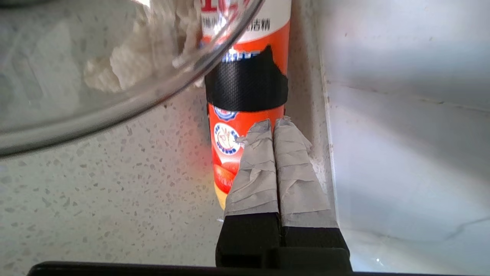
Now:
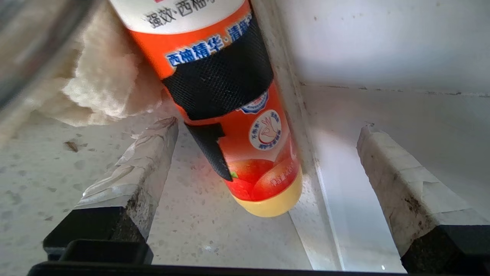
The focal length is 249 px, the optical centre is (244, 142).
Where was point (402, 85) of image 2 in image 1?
[404, 92]
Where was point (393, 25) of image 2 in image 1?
[401, 47]
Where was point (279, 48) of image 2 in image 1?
[315, 53]
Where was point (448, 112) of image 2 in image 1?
[435, 117]
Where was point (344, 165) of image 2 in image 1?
[353, 152]
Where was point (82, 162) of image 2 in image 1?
[167, 116]
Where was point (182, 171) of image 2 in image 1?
hidden
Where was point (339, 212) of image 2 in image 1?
[344, 194]
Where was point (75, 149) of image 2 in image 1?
[165, 106]
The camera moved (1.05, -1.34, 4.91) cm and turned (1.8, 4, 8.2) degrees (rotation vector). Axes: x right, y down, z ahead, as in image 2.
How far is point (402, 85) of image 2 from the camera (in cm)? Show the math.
Match in image 1: (404, 92)
Lens distortion: small
With the camera's turn undone = (404, 92) rotated by (-1.8, -4, -8.2) degrees = (372, 82)
Shift in x = 372 - 402 = -30 px
Pixels from centre = 372 - 244 = 128 px
Depth = (focal length * move right - pixels from centre * move ahead) / shift = (249 * 1.05 - 128 * 4.91) / (-30) = (261.45 - 628.48) / (-30) = -367.03 / (-30) = 12.2 cm
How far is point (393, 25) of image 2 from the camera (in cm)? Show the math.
Match in image 1: (401, 47)
Lens distortion: small
With the camera's turn undone = (401, 47) rotated by (-1.8, -4, -8.2) degrees = (362, 40)
Shift in x = 362 - 393 = -31 px
Pixels from centre = 362 - 244 = 118 px
Depth = (focal length * move right - pixels from centre * move ahead) / shift = (249 * 1.05 - 118 * 4.91) / (-31) = (261.45 - 579.38) / (-31) = -317.93 / (-31) = 10.3 cm
